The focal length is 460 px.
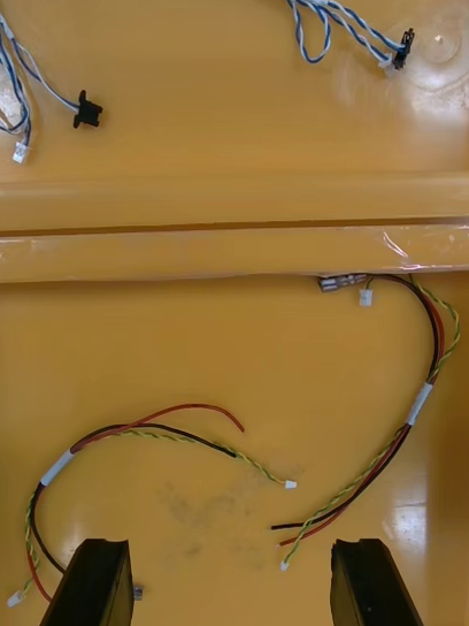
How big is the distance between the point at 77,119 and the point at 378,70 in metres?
0.132

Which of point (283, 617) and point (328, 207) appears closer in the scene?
point (328, 207)

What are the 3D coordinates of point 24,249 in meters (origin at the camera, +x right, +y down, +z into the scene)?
(-0.069, -0.021, 0.149)

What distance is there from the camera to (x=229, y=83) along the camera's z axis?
0.656 feet

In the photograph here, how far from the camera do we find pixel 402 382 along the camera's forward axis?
0.773 feet

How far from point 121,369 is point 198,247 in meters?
0.100

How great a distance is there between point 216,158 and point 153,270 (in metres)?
0.079

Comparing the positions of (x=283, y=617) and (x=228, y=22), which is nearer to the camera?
(x=228, y=22)

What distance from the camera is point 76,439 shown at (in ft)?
0.760

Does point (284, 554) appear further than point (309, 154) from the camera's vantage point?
Yes

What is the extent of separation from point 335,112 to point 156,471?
196 mm

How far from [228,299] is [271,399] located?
0.187 ft

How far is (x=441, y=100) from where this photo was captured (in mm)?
205

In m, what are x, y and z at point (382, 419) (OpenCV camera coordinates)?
(0.079, 0.057, 0.239)

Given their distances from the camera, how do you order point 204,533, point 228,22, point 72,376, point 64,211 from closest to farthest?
1. point 64,211
2. point 228,22
3. point 72,376
4. point 204,533

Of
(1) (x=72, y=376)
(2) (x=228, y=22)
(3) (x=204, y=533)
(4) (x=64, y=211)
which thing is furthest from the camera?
(3) (x=204, y=533)

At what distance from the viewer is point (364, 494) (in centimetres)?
24.8

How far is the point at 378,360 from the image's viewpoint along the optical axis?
233 millimetres

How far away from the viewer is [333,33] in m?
0.197

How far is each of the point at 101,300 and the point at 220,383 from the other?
7.1 cm

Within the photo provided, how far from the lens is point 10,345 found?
220 millimetres

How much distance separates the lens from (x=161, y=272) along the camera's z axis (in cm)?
15.3

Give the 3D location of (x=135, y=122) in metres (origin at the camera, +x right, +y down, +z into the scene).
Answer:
(-0.044, -0.083, 0.202)
